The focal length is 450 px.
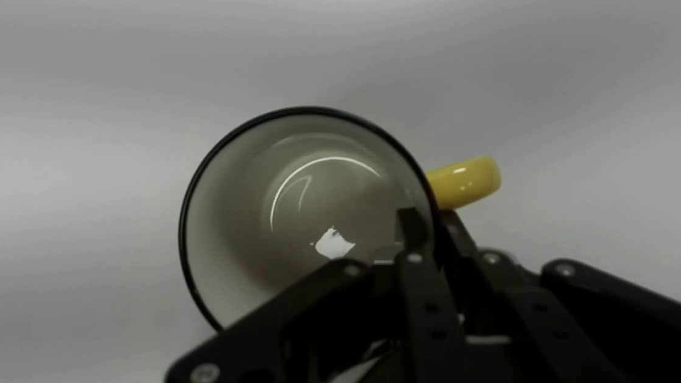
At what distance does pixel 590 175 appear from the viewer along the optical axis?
0.794 ft

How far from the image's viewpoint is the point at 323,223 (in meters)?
0.20

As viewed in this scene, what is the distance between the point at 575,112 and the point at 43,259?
0.29 m

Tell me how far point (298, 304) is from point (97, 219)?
178mm

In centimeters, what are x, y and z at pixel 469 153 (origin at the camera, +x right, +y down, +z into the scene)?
(7.0, -2.1, 24.3)

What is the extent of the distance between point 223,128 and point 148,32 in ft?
0.23

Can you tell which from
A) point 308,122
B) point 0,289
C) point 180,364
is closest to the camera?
point 180,364

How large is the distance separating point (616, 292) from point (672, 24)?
0.22 m

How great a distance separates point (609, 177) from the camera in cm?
24.2

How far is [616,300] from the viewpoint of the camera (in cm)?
10.6

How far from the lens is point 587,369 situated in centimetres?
7.7

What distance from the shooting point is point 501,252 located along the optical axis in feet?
0.43

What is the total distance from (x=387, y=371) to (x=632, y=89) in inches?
9.41

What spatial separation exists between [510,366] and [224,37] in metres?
0.22

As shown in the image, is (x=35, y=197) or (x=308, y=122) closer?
(x=308, y=122)

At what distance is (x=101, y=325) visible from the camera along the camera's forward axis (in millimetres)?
234

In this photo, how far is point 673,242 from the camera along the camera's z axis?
0.24 metres

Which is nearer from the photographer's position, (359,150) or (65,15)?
(359,150)

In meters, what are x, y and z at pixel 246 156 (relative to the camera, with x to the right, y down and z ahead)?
(-0.039, -0.015, 0.187)

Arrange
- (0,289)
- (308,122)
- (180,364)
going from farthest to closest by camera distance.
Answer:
(0,289), (308,122), (180,364)

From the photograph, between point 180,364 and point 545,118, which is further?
point 545,118

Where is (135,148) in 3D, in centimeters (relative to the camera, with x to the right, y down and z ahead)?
(-11.0, -2.3, 24.2)

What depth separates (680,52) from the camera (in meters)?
0.25
